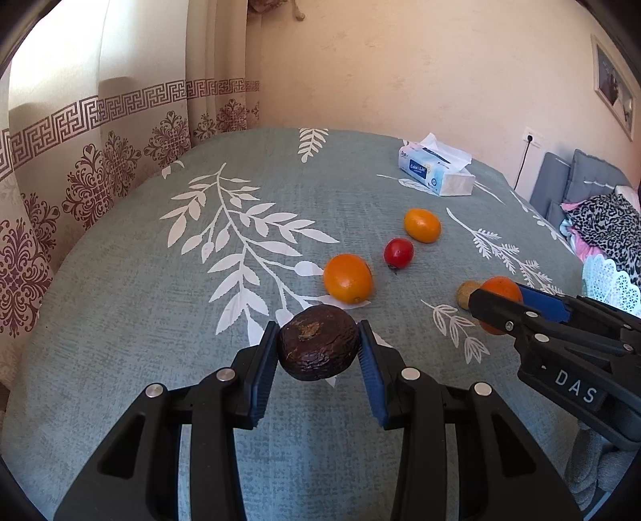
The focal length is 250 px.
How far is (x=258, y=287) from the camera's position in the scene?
0.200 m

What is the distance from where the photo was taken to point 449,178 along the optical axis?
1.111 ft

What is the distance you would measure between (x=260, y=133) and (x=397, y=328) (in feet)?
1.665

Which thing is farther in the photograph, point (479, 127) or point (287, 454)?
point (479, 127)

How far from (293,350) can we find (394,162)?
0.455 m

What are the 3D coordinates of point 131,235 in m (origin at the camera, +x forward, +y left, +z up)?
(0.222, 0.214, 0.034)

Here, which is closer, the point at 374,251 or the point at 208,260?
the point at 208,260

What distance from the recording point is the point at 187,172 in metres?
0.355

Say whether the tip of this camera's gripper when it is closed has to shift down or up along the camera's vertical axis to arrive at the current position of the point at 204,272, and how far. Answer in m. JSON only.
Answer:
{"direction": "up", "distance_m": 0.028}

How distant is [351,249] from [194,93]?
0.553 meters

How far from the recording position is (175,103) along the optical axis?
15.16 inches

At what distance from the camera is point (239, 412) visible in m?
0.062

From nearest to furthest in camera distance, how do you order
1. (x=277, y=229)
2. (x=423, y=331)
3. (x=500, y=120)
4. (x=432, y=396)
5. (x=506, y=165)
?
(x=432, y=396) → (x=423, y=331) → (x=277, y=229) → (x=500, y=120) → (x=506, y=165)

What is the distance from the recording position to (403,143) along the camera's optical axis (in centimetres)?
50.2

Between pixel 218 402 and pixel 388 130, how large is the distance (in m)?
1.235

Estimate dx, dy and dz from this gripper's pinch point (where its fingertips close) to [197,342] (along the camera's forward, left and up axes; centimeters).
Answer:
(2.4, 8.5, -2.0)

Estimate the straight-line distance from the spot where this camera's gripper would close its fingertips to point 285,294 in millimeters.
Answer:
72

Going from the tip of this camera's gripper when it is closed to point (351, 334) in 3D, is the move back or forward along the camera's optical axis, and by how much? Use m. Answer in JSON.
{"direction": "back", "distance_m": 0.024}

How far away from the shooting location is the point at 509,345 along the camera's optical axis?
0.162m

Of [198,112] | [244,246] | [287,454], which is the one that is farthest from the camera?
[198,112]

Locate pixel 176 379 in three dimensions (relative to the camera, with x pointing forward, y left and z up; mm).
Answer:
(129, 92, -75)

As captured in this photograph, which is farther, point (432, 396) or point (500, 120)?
point (500, 120)

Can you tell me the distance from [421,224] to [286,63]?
105.5 centimetres

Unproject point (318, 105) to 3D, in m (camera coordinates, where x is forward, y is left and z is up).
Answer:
(0.959, -0.004, 0.726)

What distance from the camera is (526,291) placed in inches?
4.97

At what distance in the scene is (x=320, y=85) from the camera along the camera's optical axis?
0.896 m

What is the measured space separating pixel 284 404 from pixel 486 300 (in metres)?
0.135
